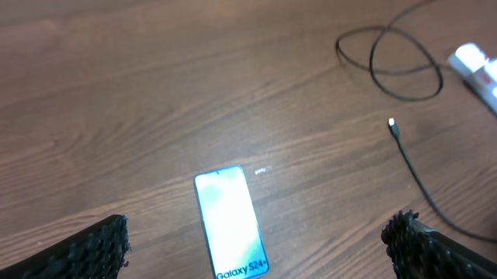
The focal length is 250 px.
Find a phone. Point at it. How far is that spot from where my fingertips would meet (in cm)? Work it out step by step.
Where the fingertips would meet: at (246, 229), depth ≈ 9.5 cm
Phone: at (238, 259), depth ≈ 34.7 cm
Forward = object depth - fingertip depth = 34.7 - 9.5 = 25.2 cm
Right of the fingertips ≈ -1.3 cm
Down from the fingertips ≈ 13.1 cm
Total distance = √(forward² + right² + down²) = √(25.2² + (-1.3)² + 13.1²) = 28.4 cm
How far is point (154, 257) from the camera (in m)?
0.342
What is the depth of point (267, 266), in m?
0.348
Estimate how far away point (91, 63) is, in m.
0.440
